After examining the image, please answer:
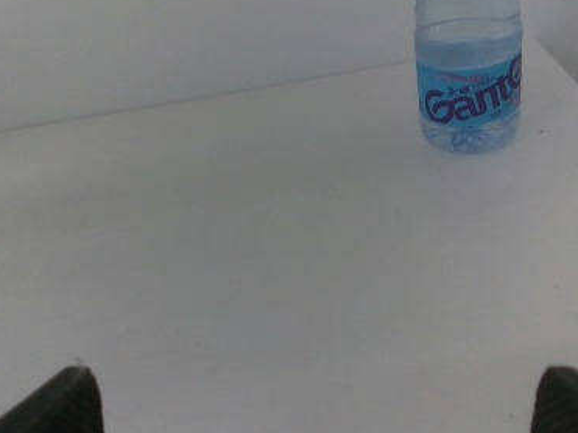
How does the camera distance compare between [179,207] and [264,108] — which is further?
[264,108]

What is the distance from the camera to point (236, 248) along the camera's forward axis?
1.381 ft

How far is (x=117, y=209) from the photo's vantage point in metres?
0.482

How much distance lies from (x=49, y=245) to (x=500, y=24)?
0.314m

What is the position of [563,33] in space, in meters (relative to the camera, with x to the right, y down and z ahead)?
(0.234, -0.156, 0.613)

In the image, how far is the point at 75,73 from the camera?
24.54 inches

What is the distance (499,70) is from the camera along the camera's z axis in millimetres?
435

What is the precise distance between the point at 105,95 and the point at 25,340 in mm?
309

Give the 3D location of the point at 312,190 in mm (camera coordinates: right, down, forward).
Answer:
(15, -17, 463)

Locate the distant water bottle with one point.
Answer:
[469,52]

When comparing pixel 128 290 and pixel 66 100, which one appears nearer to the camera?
pixel 128 290

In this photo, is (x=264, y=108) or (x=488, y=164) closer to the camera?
(x=488, y=164)

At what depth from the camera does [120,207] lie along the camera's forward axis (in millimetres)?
484

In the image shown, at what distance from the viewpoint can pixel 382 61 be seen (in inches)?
24.55

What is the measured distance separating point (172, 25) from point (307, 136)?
0.167 meters

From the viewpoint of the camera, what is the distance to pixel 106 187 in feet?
1.674

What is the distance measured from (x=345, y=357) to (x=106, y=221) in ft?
0.701

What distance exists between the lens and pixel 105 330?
1.234 feet
